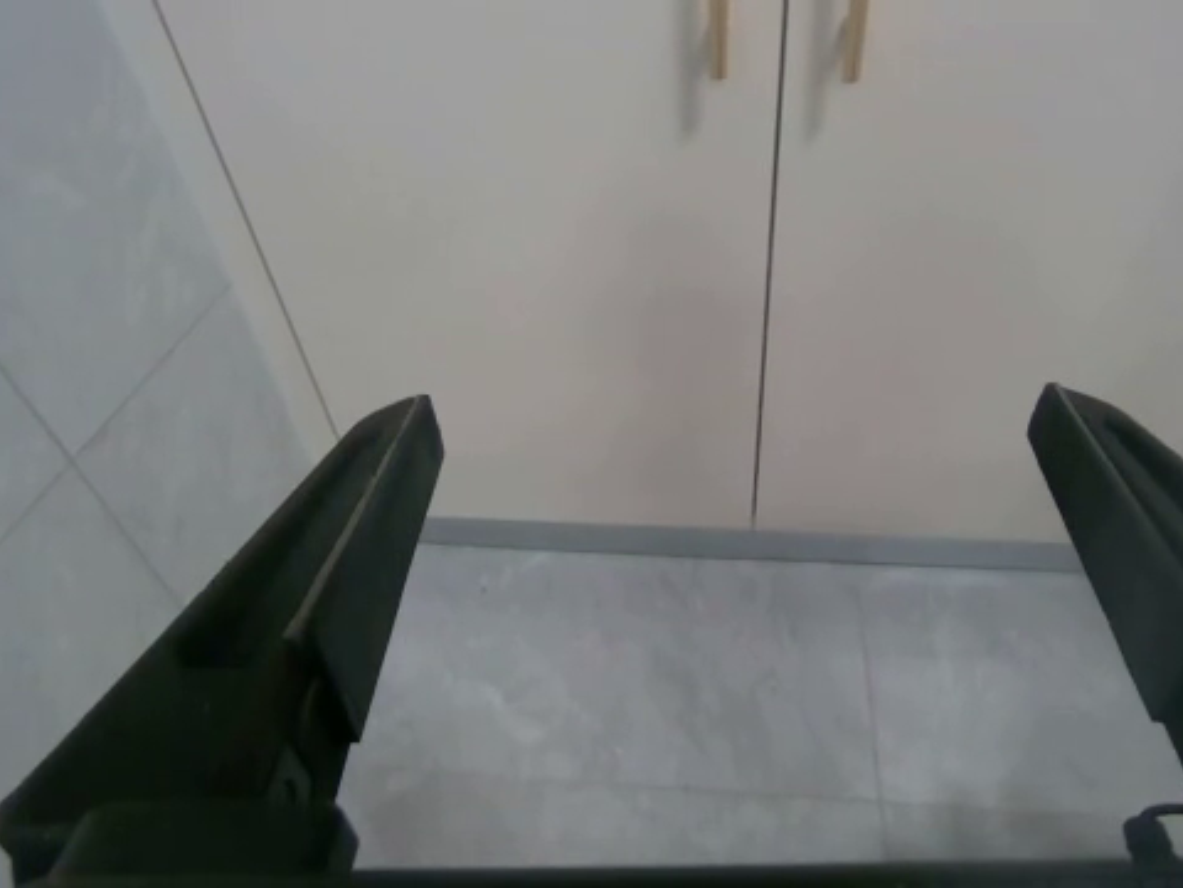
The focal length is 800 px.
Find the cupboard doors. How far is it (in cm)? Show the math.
Location: (755, 272)
Endpoints: (269, 263), (765, 263)
Size in the image = 765 - 269 = 496 px
True size ~ 37.7 cm
Distance = focal length * true size / size in the image = 800 * 37.7 / 496 = 60.8 cm
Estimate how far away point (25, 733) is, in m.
0.458
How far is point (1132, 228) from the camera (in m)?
0.552
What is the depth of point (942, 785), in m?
0.743
